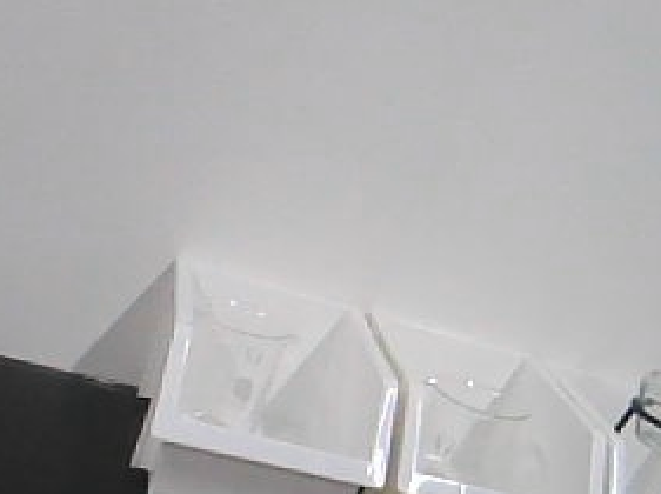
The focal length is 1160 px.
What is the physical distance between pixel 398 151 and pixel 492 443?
256mm

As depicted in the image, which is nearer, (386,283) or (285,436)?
(285,436)

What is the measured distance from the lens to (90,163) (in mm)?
906

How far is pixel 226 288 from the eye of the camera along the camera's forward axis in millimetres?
935

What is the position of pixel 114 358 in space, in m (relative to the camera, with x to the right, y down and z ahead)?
(-0.171, 0.090, 0.945)

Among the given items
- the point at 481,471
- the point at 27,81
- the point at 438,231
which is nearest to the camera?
the point at 481,471

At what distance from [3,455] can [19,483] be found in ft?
0.121

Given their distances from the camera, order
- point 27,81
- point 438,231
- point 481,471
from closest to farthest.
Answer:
1. point 481,471
2. point 27,81
3. point 438,231

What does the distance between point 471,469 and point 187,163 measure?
322mm

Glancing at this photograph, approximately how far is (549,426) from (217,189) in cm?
31.6

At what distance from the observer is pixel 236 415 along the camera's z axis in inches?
35.17

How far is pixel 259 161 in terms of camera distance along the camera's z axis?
0.923m

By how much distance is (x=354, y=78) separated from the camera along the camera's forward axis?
3.011 feet

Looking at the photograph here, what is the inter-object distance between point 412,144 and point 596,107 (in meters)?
0.157

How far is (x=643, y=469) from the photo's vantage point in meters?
0.857

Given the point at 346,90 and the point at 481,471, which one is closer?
the point at 481,471

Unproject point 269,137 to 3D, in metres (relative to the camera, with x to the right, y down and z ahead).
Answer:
(-0.047, -0.085, 0.920)

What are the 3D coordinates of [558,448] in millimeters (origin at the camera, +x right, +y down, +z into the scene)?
(164, 146, 823)

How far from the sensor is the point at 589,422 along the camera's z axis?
838mm

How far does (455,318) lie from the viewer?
979mm

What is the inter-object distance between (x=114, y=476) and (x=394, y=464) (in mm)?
183

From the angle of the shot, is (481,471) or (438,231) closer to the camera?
(481,471)

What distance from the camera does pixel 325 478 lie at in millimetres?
748
